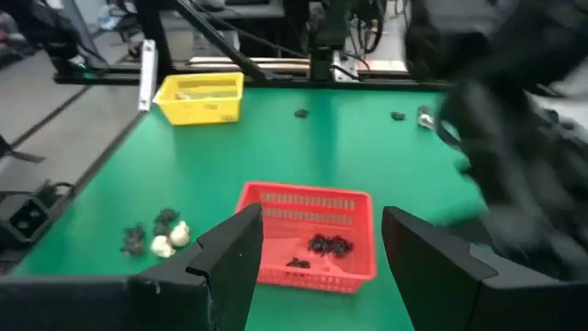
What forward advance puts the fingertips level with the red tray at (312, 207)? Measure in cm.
24.0cm
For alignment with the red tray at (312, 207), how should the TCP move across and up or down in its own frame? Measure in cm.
0.7cm right, 12.5cm down
